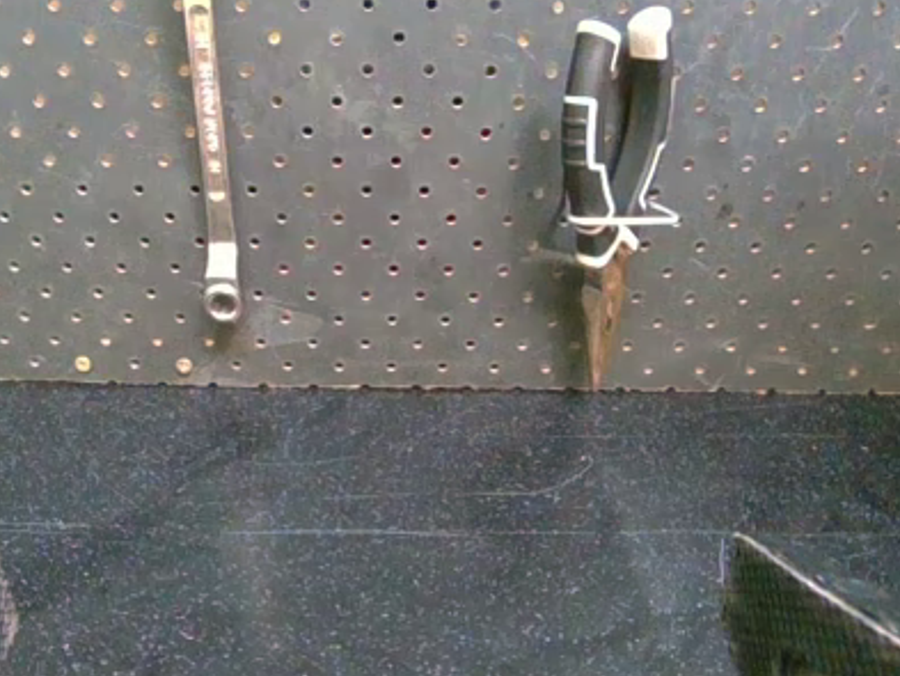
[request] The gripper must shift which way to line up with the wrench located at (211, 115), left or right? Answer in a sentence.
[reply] Relative to my fingers, the wrench located at (211, 115) is on my left.
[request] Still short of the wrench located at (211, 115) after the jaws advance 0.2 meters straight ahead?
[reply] yes
